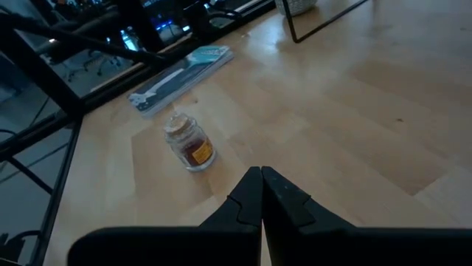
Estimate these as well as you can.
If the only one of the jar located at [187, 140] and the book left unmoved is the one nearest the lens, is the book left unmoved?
no

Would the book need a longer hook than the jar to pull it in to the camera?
yes

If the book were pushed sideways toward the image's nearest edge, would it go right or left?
left

